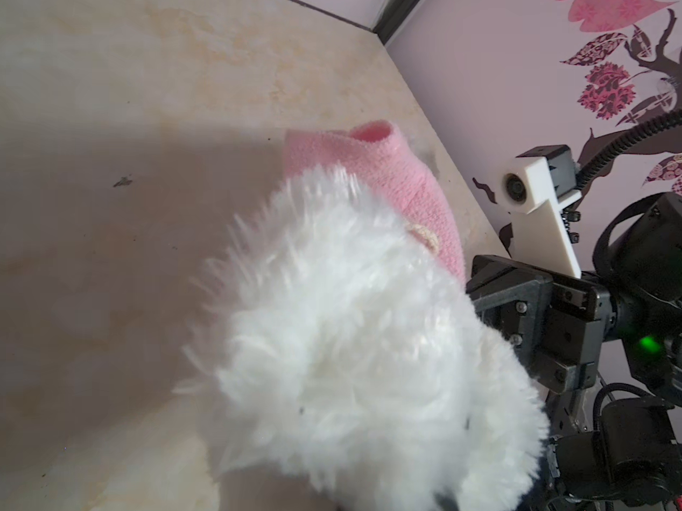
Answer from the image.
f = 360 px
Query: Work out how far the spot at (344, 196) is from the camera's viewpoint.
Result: 0.077 meters.
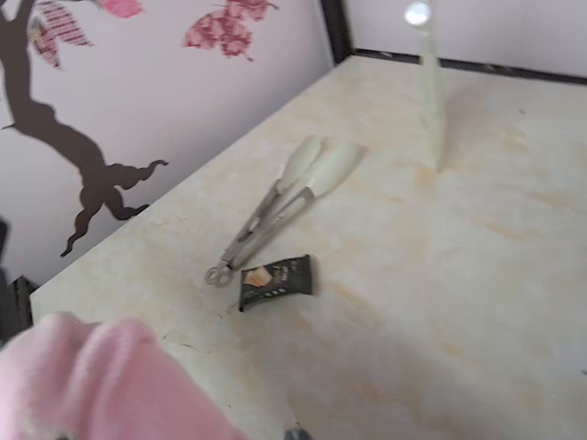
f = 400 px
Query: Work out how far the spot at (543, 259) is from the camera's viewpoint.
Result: 0.418 meters.
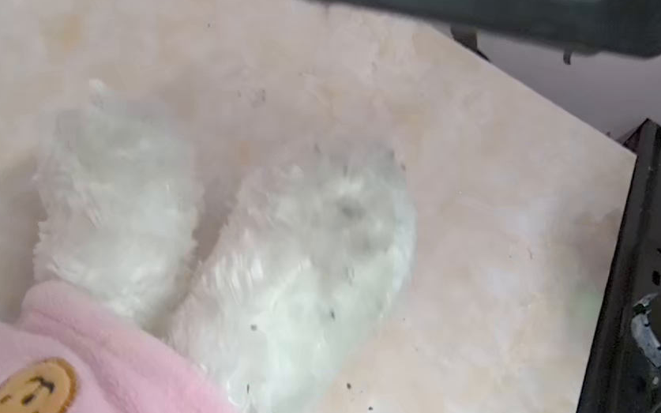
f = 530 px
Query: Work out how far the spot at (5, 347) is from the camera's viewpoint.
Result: 0.156 meters.
